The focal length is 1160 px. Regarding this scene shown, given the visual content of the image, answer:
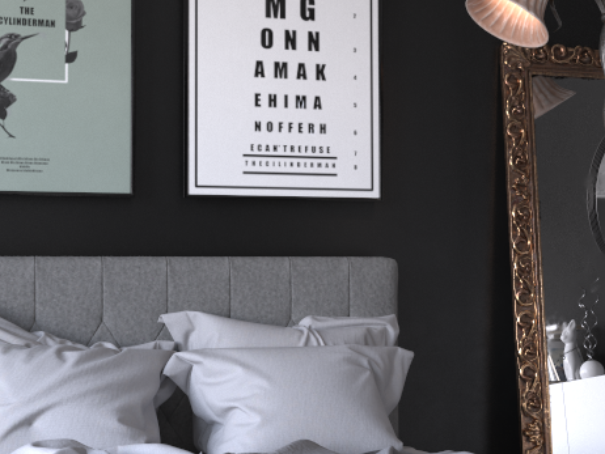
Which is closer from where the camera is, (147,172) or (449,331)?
(147,172)

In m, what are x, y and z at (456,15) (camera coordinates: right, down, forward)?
(0.63, -0.87, 4.72)

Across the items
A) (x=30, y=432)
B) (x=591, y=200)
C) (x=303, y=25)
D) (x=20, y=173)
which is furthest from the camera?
(x=591, y=200)

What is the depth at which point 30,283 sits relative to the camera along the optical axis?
4.04 meters

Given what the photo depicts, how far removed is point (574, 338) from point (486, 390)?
41cm

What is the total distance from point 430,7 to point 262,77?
790 millimetres

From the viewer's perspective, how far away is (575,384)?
4.64 meters

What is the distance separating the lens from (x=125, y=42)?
14.0 ft

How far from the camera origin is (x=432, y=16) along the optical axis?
4.69 meters

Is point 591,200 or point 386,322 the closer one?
point 386,322

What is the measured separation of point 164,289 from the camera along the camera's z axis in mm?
4164

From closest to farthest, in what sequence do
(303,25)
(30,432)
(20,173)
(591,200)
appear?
(30,432) < (20,173) < (303,25) < (591,200)

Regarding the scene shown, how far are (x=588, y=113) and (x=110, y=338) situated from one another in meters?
2.19

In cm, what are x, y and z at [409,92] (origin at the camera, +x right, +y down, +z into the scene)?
(43, -54, 465)

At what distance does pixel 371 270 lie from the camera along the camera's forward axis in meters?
4.40

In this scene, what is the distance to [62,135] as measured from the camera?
420 cm

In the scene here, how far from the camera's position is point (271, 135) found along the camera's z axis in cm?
443

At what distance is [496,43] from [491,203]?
2.17ft

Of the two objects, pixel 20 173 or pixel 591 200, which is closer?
pixel 20 173

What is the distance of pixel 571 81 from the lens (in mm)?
4822

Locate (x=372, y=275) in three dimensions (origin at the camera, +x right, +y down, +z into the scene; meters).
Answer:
(0.27, 0.18, 4.40)

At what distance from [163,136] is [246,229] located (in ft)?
1.55

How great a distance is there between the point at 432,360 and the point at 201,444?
110 centimetres
